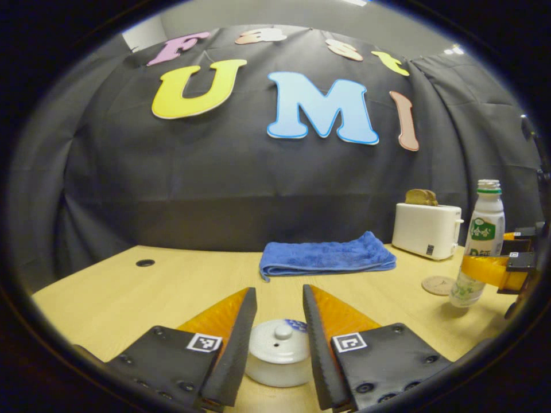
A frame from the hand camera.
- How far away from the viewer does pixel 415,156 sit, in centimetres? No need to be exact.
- 56cm
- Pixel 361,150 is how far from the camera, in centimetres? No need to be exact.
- 53cm
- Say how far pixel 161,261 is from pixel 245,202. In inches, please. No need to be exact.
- 12in
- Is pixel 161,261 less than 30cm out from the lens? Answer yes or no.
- no
